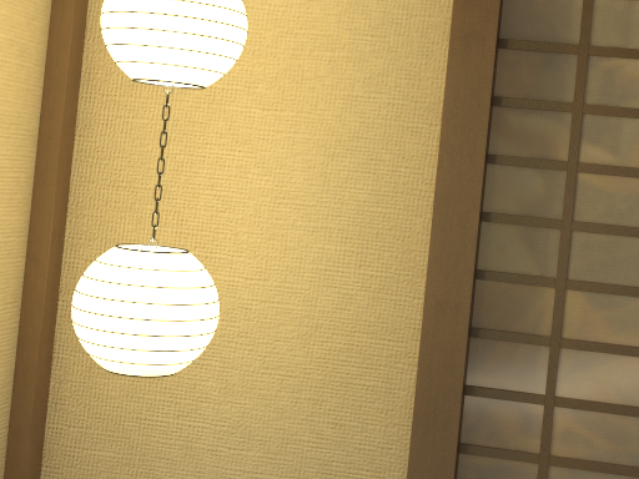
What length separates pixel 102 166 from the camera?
3525 millimetres

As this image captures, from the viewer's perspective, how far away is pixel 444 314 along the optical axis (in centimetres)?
328

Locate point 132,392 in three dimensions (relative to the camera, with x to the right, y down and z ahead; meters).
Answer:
(-0.58, 0.47, 3.54)

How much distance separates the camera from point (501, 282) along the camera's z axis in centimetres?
342

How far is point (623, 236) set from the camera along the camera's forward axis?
3335mm

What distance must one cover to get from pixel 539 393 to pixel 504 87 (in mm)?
948

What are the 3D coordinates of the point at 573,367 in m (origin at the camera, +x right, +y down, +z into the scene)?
(0.78, 0.39, 3.38)

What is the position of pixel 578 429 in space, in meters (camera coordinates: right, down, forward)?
(0.79, 0.58, 3.39)

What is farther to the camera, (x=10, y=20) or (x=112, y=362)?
(x=10, y=20)

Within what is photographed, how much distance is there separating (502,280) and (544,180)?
33 centimetres

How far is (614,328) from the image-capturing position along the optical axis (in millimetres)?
3353

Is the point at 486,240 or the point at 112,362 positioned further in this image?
the point at 486,240

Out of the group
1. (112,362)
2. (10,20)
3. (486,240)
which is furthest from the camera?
(486,240)

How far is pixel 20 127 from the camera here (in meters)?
3.34

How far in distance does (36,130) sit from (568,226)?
1.66 meters

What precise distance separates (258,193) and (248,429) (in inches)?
28.5

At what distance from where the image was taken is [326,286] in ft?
11.1

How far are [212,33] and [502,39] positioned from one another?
3.68 ft

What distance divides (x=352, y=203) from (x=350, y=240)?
110mm

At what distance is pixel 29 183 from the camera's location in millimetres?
3442

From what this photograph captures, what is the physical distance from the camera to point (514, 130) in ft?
11.1

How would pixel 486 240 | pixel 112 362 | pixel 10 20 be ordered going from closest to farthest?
pixel 112 362 → pixel 10 20 → pixel 486 240
